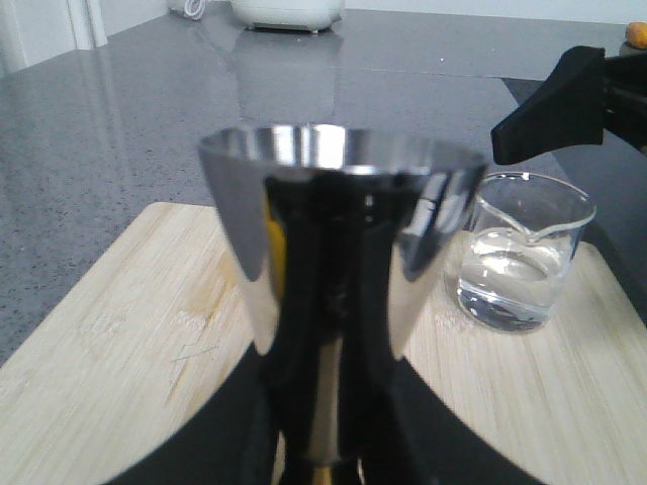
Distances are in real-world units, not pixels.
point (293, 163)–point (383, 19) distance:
106.3 centimetres
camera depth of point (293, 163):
12.2 centimetres
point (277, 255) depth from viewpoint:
6.6 centimetres
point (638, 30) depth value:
93.2 centimetres
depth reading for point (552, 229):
20.0 centimetres
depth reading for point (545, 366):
21.5 centimetres
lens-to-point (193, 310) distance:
23.4 centimetres
